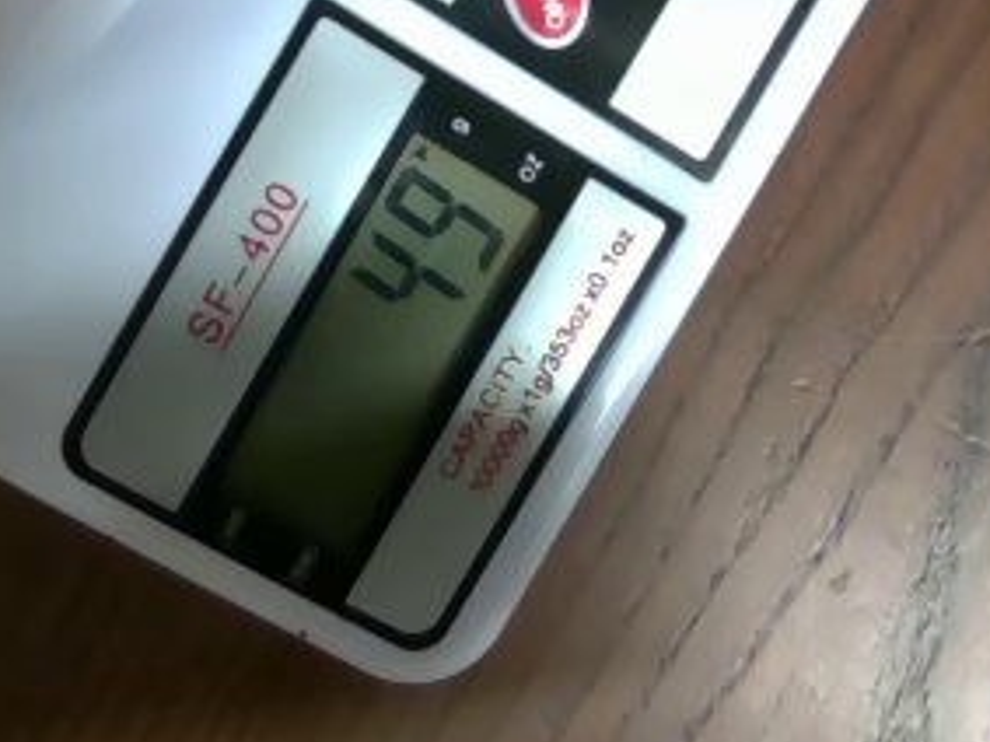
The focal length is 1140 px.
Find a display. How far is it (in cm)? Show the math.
Location: (348, 418)
Edge pixels: (285, 526), (485, 173)
Span in pixels = √((485 − 285)² + (526 − 173)²) = 406 px
Real span ≈ 5.3 cm
Depth = focal length × real span / span in pixels = 1140 × 5.3 / 406 = 14.9 cm
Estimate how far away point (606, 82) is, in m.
0.148
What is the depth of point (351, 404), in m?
0.148
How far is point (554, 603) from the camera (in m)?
0.168
